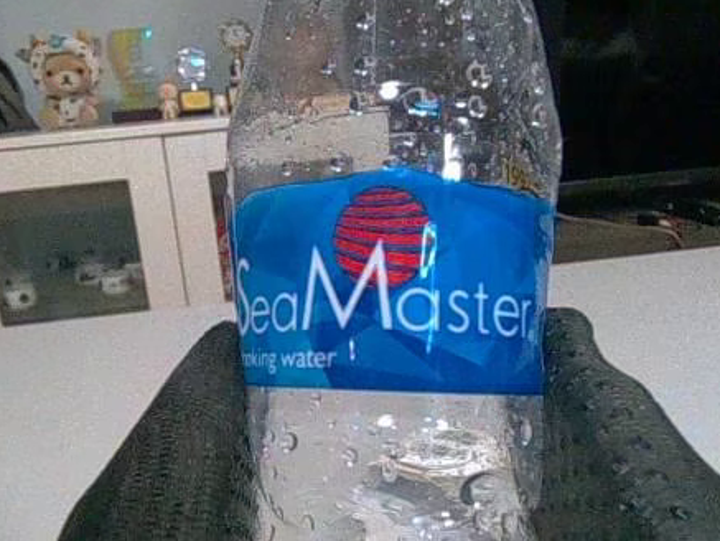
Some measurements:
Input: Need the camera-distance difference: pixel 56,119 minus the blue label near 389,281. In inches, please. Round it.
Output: 44 in
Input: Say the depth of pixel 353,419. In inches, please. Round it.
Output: 3 in
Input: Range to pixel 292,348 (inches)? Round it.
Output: 3 in
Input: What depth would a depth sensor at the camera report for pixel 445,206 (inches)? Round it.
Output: 3 in
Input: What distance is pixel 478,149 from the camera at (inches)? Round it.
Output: 3 in
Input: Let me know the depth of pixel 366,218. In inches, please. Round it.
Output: 3 in
